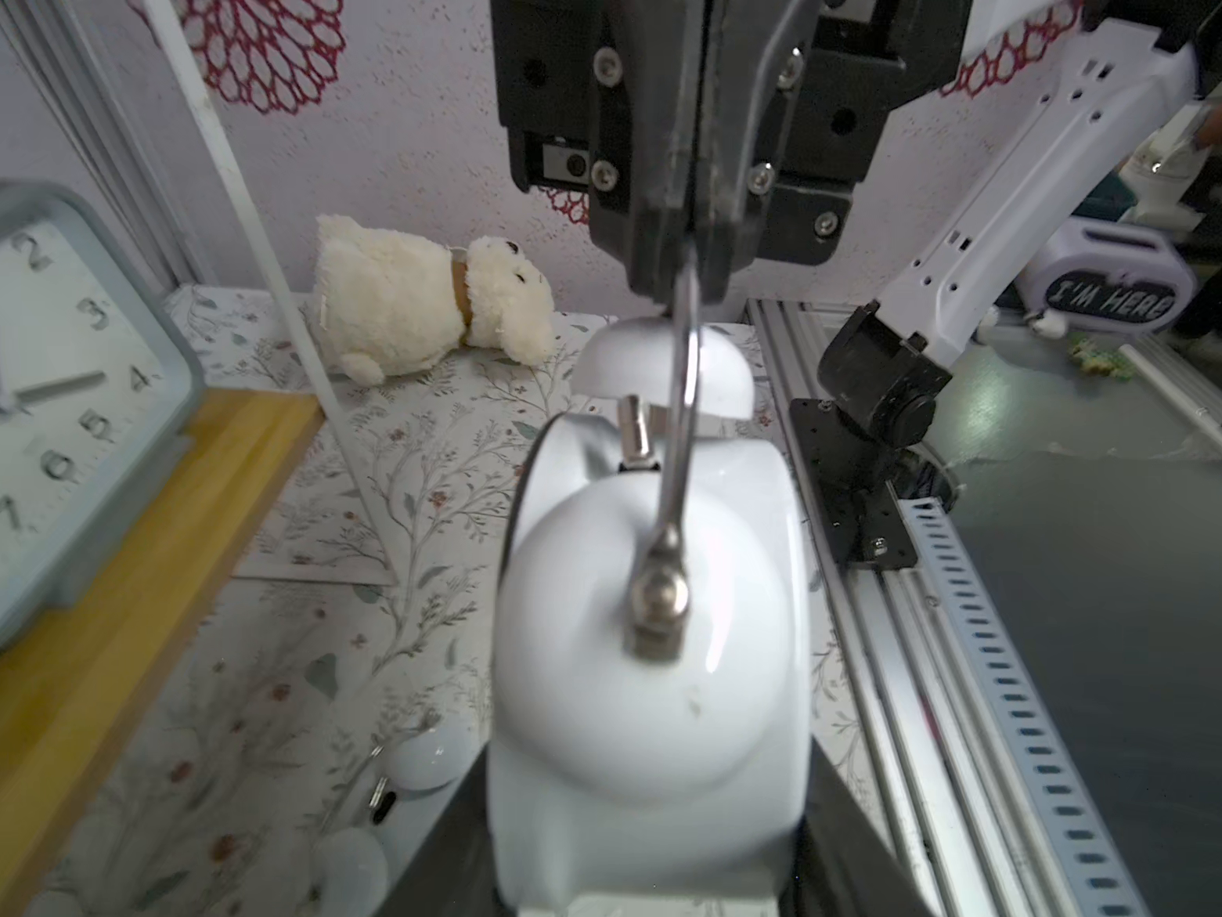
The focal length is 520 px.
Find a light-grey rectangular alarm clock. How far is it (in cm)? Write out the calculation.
Location: (73, 373)
Endpoints: (73, 194), (73, 601)
Span in the image = 601 - 194 = 407 px
True span: about 14.7 cm
Distance = focal length * true span / span in the image = 520 * 14.7 / 407 = 18.8 cm
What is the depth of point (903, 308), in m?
0.399
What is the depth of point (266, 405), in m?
0.269
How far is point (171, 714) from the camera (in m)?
0.311
